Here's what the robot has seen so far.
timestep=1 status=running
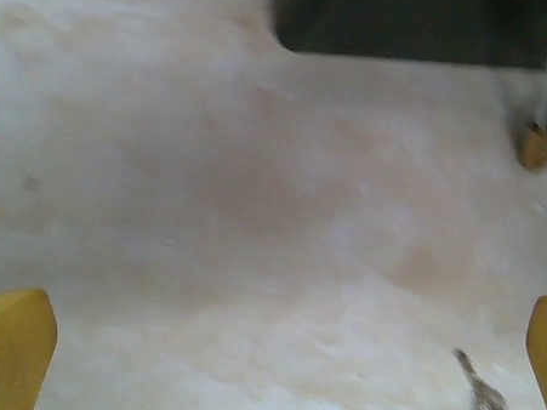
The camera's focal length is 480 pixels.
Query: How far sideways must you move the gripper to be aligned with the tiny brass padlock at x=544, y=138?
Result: 11.9 centimeters to the right
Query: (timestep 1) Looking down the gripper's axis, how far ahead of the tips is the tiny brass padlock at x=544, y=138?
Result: About 13.3 centimeters
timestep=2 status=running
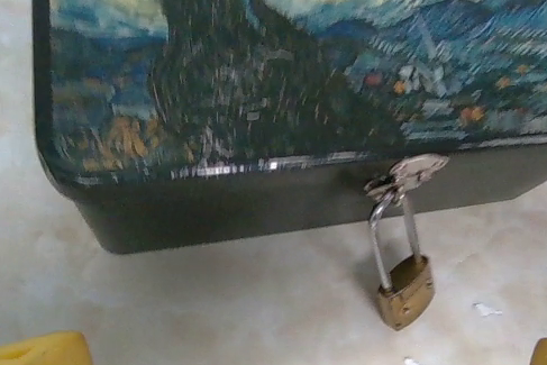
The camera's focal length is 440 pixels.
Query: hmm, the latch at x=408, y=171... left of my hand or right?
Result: Right
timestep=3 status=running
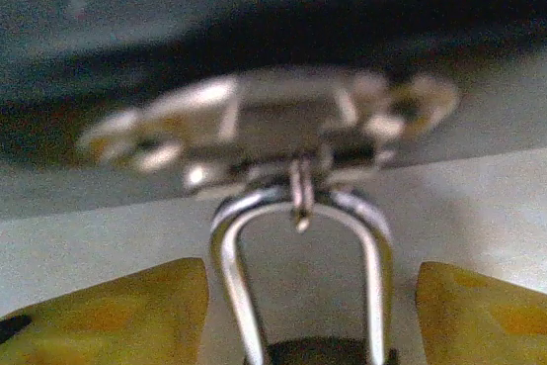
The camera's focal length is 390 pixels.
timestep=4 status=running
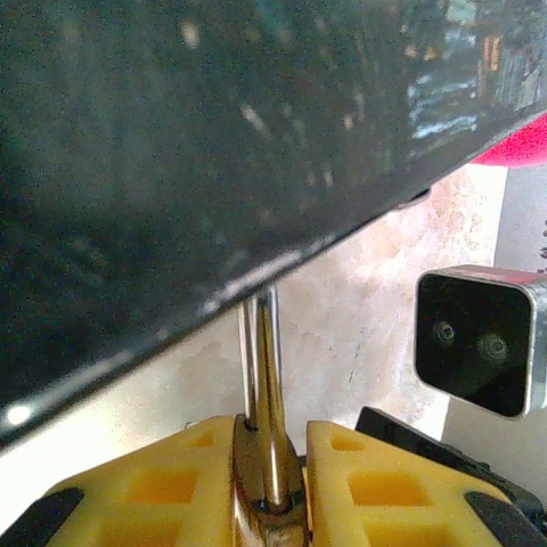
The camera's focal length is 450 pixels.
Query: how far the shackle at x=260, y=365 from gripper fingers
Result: About 1.8 centimeters
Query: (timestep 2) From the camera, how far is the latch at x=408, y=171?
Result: About 16.2 centimeters
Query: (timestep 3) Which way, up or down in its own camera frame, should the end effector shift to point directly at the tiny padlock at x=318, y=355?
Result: Down
